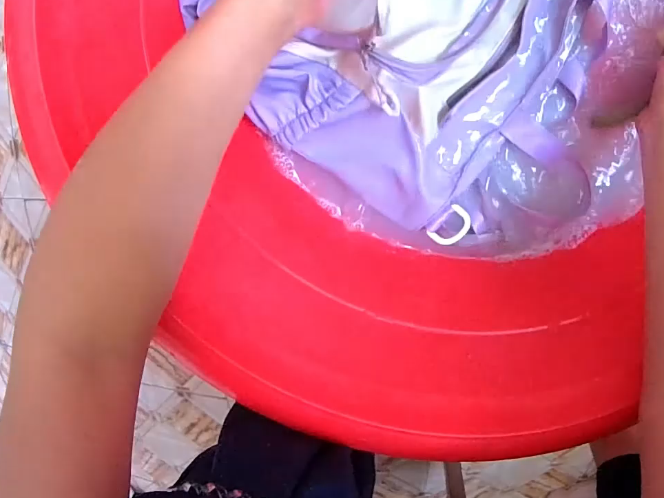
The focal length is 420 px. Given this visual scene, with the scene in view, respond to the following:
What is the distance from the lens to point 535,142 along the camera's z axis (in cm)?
36.6

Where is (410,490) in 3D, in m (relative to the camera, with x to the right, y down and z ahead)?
(0.122, 0.420, 0.636)

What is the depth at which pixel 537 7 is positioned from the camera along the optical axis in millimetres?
305

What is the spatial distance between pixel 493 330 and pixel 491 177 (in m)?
0.15

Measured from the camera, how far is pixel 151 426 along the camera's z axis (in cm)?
64.1

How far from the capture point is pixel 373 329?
0.34m

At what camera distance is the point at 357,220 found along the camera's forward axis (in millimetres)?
421

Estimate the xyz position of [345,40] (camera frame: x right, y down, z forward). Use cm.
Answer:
(0.7, -15.8, 29.4)

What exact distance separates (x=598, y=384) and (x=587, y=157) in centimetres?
22.8

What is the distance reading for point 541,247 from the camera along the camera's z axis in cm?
40.3

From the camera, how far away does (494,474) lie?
23.63 inches

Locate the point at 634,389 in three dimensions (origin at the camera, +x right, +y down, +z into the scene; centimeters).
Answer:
(24.2, 12.3, 26.8)

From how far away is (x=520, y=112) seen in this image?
353 mm

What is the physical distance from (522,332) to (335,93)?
0.862 ft

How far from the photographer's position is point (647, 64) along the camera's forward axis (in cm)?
32.4
